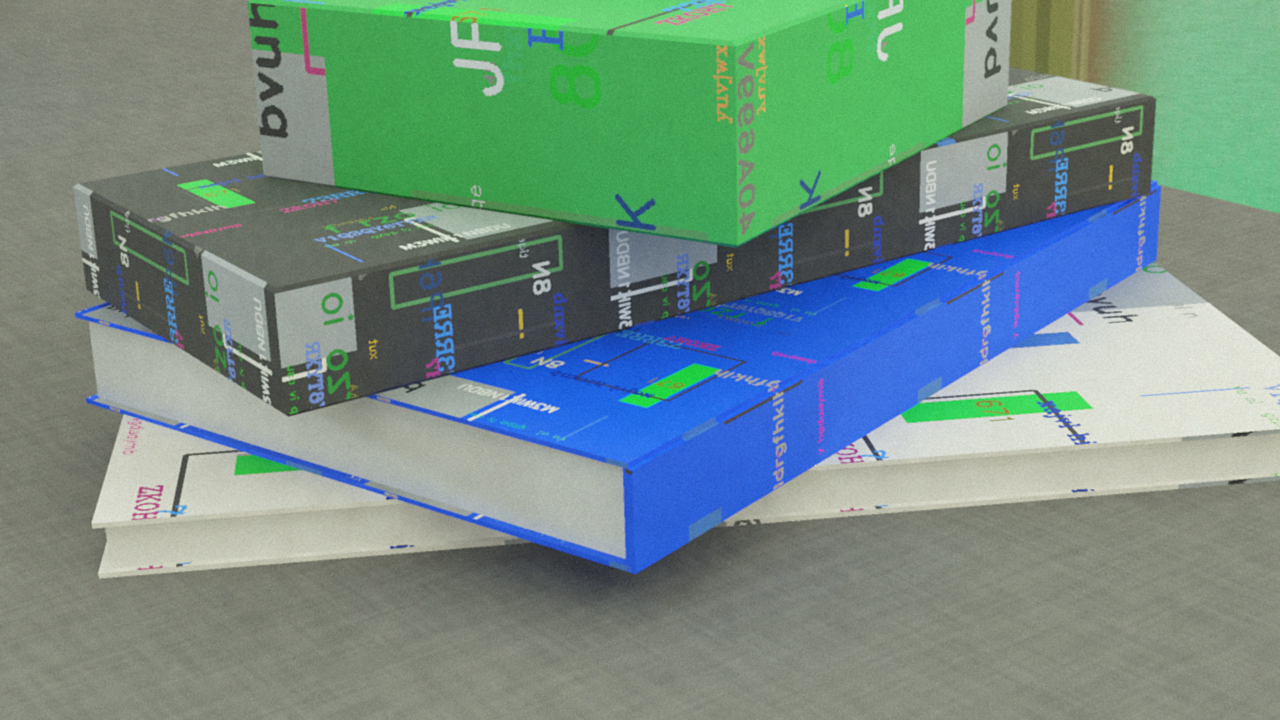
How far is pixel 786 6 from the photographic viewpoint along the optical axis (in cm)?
37.2

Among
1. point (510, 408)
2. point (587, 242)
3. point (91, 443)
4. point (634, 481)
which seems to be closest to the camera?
point (634, 481)

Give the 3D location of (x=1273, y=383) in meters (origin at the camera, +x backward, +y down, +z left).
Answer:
(-0.405, 0.005, -0.129)

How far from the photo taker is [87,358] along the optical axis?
472 mm

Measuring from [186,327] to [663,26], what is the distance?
0.350 ft

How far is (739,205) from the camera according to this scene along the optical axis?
1.151 ft

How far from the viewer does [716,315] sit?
0.393 metres

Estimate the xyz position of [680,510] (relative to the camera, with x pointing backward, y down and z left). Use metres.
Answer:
(-0.337, 0.026, -0.007)

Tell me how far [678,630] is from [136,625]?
0.306 ft

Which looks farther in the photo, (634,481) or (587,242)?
(587,242)

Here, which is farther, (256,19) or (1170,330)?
(1170,330)

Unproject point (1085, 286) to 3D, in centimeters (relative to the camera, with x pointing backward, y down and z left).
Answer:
(-45.4, -1.7, -10.2)

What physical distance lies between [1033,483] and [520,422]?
0.104 meters

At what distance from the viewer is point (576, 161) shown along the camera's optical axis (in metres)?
0.366

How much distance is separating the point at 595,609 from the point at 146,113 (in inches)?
17.26

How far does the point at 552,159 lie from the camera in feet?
1.209

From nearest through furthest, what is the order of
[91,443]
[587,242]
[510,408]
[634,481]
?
[634,481] < [510,408] < [587,242] < [91,443]

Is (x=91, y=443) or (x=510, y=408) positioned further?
(x=91, y=443)

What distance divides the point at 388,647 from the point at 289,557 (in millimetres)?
40

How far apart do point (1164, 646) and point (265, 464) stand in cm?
16.8

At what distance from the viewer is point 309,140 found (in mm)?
400

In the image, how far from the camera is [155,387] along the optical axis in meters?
0.400

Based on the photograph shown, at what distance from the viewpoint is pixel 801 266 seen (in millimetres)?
408
